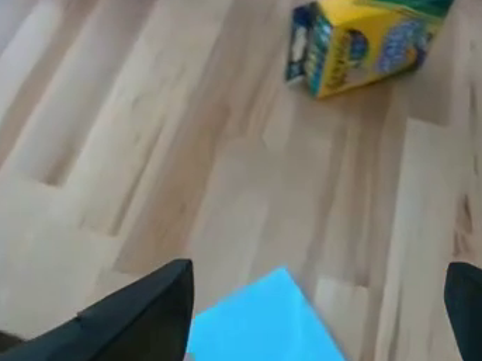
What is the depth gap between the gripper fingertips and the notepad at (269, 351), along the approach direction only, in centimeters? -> Roughly 12 cm ahead of the tips.
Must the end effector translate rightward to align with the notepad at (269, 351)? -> no
